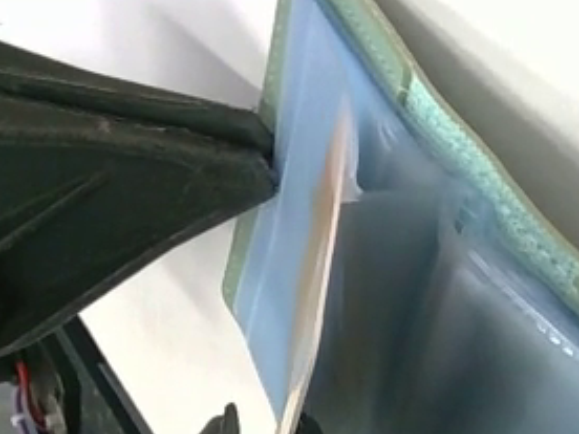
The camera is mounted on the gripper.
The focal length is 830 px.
(1) Along the viewing direction, how far away is the spot at (187, 231)? Reply in plain English.
Solution: From the lens, the spot at (187, 231) is about 19.1cm away.
(2) Say the depth of the spot at (577, 225). Reply in plain English.
Solution: The spot at (577, 225) appears at a camera distance of 12.2cm.
(3) How far does the spot at (105, 426) lie from the point of view of this shot? Reply in plain English.
Solution: The camera's distance to the spot at (105, 426) comes out to 39.6cm.
